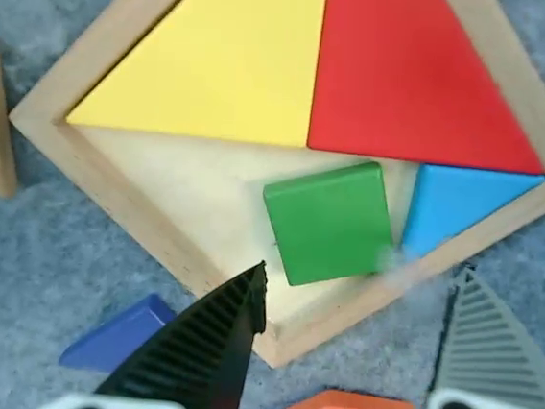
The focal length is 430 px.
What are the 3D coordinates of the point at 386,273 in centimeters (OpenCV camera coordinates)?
(3.7, 2.2, 14.1)

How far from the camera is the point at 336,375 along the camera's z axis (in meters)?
0.167

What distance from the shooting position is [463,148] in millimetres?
119

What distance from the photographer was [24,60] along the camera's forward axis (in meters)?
0.126

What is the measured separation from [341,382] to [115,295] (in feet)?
0.301

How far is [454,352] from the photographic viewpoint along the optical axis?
85 mm

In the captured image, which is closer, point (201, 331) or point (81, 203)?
point (201, 331)

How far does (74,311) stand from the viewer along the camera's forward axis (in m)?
0.161

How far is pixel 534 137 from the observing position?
0.118 m

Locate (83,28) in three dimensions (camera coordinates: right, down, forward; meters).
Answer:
(-0.051, -0.048, 0.121)

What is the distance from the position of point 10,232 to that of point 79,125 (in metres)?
0.051

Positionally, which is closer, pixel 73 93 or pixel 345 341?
pixel 73 93

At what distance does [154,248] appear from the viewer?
14.4 cm

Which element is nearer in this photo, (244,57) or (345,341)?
(244,57)

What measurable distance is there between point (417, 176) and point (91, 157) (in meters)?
0.098

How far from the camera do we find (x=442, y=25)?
0.354ft

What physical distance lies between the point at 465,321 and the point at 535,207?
0.178 feet

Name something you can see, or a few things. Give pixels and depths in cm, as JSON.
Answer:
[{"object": "light-blue triangle", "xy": [464, 204], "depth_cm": 12.6}, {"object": "tray", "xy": [148, 223], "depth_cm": 14.0}, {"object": "green square", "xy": [328, 223], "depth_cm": 13.4}]
